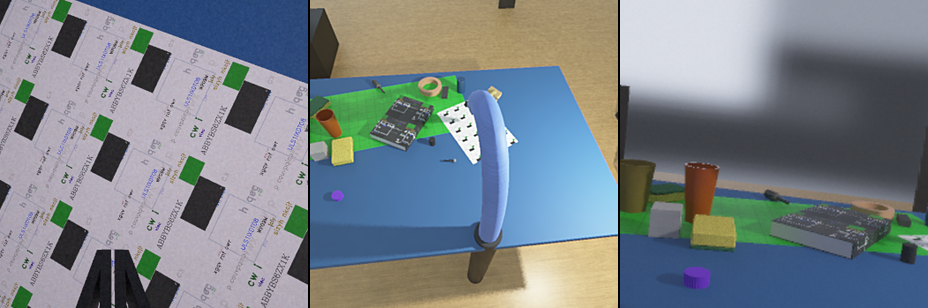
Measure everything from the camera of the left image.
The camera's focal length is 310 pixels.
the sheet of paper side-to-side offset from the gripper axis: Right by 1.2 centimeters
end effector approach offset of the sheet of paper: 6.6 centimeters
